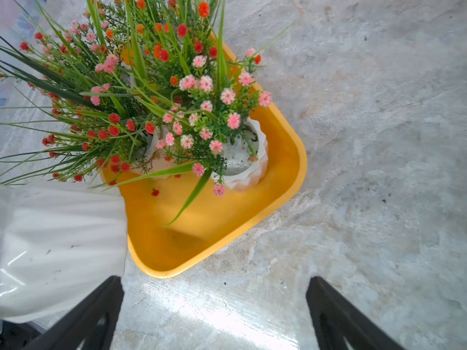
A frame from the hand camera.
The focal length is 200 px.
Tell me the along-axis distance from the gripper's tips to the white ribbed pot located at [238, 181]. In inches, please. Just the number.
5.8

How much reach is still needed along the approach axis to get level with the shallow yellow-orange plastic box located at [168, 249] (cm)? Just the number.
17.0

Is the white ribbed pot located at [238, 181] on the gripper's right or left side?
right

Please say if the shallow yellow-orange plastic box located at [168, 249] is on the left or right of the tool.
left

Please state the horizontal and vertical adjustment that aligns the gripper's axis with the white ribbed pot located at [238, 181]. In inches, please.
right: 0.9, then down: 1.0

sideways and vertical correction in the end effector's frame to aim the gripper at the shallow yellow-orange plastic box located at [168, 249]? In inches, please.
left: 3.2, then down: 6.0

